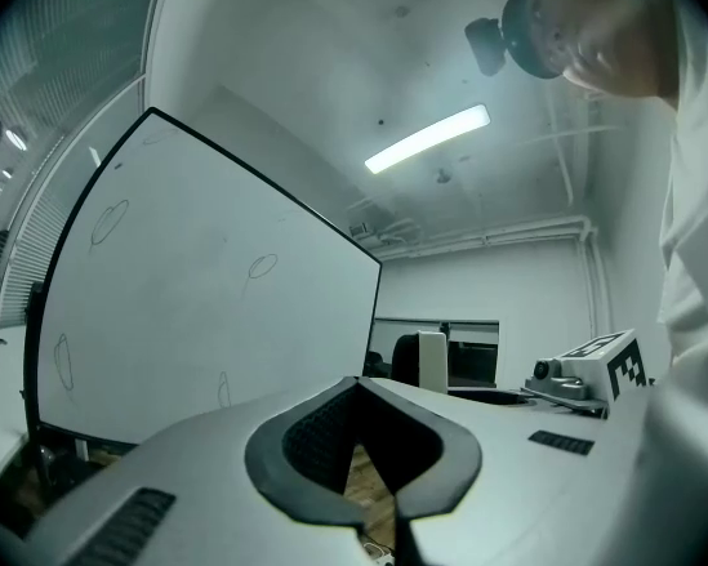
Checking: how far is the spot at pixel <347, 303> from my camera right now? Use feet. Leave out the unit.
2.9
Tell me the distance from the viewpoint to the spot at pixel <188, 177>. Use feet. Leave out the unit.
1.3
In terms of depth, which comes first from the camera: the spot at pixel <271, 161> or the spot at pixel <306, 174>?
spot at pixel <271, 161>
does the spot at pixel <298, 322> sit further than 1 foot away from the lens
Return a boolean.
true
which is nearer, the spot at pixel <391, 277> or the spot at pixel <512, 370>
spot at pixel <512, 370>
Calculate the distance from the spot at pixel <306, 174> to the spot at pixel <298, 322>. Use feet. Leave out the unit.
8.6
